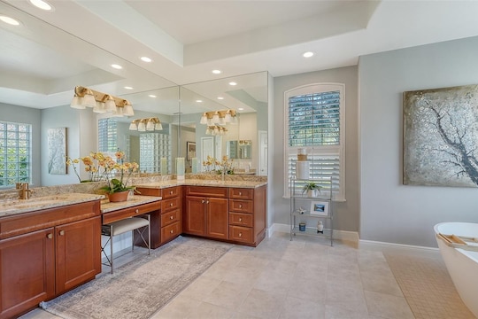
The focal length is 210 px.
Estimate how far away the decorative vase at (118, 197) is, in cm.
265.2
